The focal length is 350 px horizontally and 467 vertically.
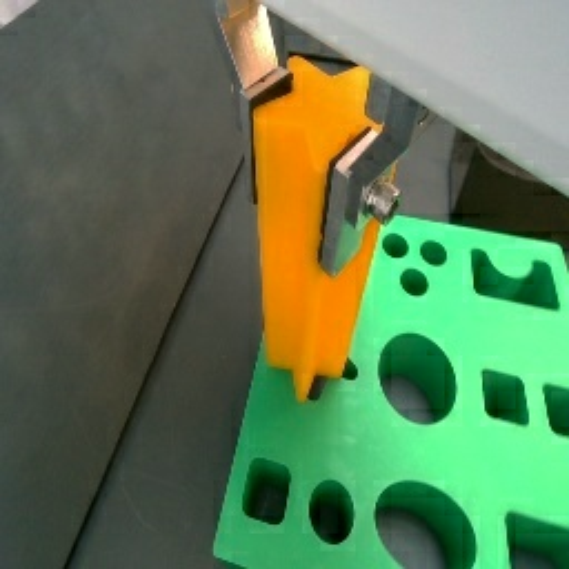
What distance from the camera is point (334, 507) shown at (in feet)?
0.78

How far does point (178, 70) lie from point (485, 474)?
395mm

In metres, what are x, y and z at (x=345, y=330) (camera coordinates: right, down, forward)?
(0.036, 0.017, 0.188)

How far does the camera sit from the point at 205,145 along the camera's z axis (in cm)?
39.6

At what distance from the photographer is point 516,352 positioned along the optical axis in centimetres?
24.5

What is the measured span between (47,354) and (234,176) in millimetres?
255

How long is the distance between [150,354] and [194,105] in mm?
217

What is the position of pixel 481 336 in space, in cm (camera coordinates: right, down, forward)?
(14.9, 2.7, 25.3)

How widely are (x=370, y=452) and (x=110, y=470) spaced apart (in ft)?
0.65

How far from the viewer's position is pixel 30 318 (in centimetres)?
24.3

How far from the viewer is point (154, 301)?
31.8 centimetres

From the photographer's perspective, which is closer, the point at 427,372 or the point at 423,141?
the point at 427,372

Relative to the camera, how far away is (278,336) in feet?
0.65

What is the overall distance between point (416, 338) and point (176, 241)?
231mm

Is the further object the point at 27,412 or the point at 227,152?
the point at 227,152

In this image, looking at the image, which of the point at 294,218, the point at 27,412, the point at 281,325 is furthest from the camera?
the point at 27,412

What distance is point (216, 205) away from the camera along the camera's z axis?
395mm

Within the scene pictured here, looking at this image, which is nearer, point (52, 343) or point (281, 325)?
point (281, 325)

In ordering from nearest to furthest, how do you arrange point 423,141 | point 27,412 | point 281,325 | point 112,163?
point 281,325
point 27,412
point 112,163
point 423,141

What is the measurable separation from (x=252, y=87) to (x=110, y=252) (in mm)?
219

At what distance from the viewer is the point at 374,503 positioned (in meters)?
0.20

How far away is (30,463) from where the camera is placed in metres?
0.23

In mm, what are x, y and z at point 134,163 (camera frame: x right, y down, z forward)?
(-134, -87, 325)
